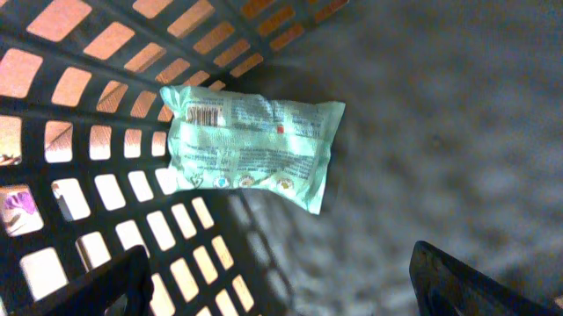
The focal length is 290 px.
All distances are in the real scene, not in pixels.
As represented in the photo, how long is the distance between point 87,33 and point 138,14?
0.079ft

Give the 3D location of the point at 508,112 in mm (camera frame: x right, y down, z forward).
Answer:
(150, -31, 188)

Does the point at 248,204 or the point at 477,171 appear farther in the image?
the point at 248,204

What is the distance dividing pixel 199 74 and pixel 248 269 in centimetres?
15.8

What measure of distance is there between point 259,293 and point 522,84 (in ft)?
0.80

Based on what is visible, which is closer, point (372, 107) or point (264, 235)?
point (372, 107)

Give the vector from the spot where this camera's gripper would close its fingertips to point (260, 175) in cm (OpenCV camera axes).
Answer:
(-1.5, -2.2, 11.5)

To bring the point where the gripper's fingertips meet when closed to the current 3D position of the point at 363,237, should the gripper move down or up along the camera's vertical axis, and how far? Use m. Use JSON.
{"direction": "down", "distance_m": 0.027}

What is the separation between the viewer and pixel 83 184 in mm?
157

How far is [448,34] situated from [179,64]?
182mm

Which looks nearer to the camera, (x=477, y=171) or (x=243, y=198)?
(x=477, y=171)

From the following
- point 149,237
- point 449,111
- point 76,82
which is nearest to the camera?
point 76,82

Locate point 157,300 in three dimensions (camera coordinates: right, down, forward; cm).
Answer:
(-7.1, 8.1, 16.2)

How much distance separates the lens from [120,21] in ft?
0.42

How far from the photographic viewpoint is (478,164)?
195 millimetres

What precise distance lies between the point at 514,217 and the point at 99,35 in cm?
26.6

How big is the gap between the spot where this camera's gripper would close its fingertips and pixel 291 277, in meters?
0.15

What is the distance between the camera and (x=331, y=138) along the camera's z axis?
21.6 centimetres

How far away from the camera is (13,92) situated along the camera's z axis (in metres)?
0.13

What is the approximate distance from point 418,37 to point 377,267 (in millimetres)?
171

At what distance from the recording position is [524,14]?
183mm

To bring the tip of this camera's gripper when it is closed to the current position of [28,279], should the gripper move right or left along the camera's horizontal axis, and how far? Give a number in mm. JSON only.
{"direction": "left", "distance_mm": 107}

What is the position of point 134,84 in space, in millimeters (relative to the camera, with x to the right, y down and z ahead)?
(-89, -45, 170)

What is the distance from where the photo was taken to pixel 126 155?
0.609ft

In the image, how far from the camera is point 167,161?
21.4 centimetres

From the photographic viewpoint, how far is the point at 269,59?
0.22 m

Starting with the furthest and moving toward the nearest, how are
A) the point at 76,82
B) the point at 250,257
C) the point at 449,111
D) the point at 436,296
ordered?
the point at 250,257 > the point at 449,111 > the point at 76,82 > the point at 436,296
